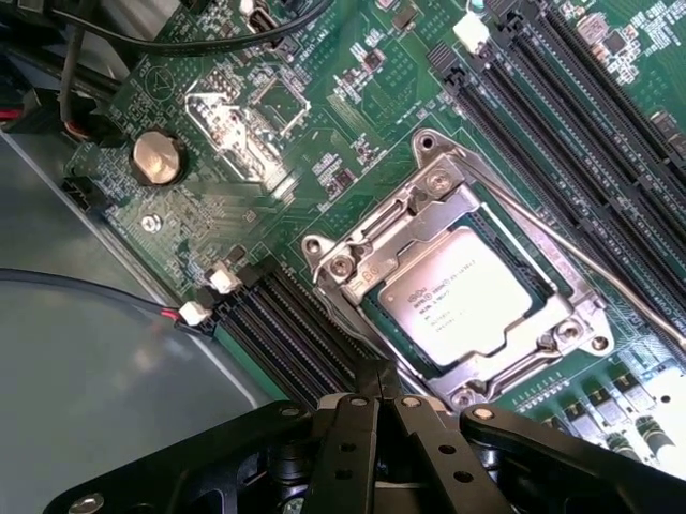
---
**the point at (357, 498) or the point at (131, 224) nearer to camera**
point at (357, 498)

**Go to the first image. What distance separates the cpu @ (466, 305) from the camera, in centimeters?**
15.1

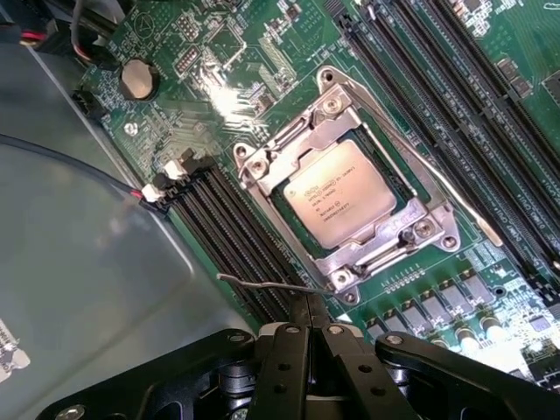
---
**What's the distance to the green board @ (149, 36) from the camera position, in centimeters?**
18.4

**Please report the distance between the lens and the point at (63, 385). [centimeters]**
11.9

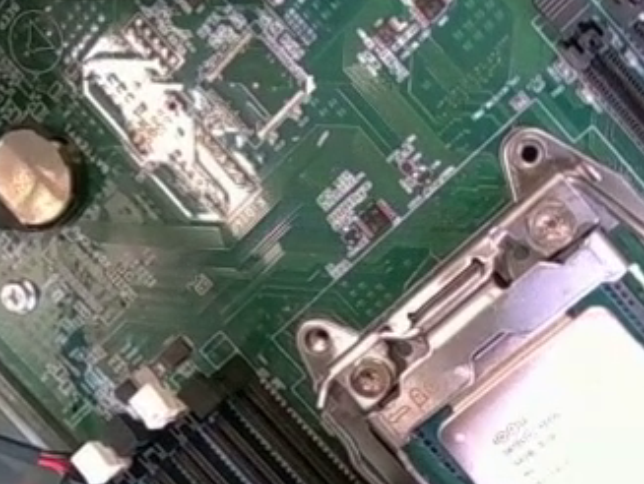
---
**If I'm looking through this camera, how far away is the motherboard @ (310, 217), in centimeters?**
16.2

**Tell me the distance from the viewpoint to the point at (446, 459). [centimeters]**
15.7

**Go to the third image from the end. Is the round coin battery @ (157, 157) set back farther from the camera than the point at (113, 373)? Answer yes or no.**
Yes.

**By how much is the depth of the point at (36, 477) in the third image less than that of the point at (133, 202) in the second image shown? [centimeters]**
2.6

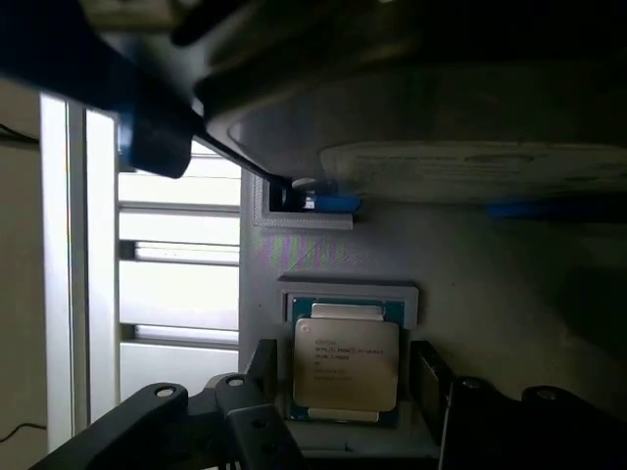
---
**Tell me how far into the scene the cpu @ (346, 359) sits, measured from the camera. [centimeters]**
15.0

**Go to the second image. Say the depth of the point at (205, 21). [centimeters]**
17.2

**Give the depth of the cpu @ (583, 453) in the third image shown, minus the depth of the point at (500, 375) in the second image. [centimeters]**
6.3

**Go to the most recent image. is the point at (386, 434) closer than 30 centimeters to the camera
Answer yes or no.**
Yes.

